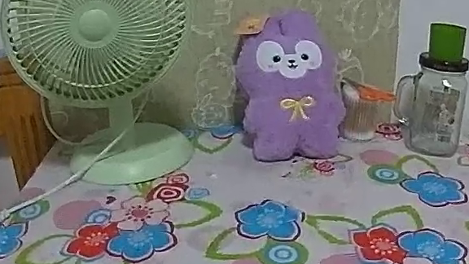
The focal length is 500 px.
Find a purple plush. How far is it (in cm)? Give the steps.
Location: (287, 62)
Opposite edges: (246, 94), (337, 79)
Apparent size = sqrt((337 - 246)**2 + (94 - 79)**2) = 92 px
Physical size ~ 12.9 cm
Depth = focal length * physical size / apparent size = 500 * 12.9 / 92 = 70.1 cm
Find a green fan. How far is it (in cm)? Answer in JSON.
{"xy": [97, 0], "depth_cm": 46.2}
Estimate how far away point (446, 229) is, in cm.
53.4
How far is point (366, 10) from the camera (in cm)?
73.2
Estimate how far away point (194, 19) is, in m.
0.702
